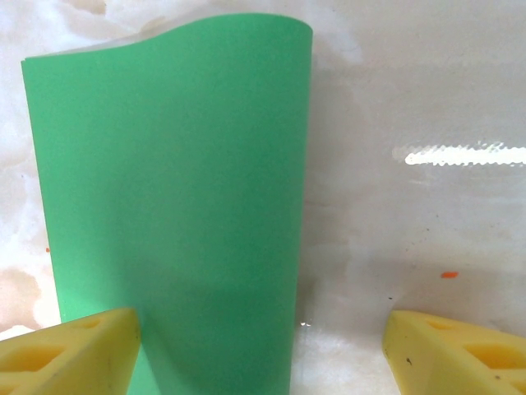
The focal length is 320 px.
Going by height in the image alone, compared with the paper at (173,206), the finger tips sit lower.
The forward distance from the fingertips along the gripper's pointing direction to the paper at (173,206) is 0.4 in.
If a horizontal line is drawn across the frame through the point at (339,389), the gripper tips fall above it.
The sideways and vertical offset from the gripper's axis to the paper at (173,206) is 1.0 in to the left and 1.3 in up.
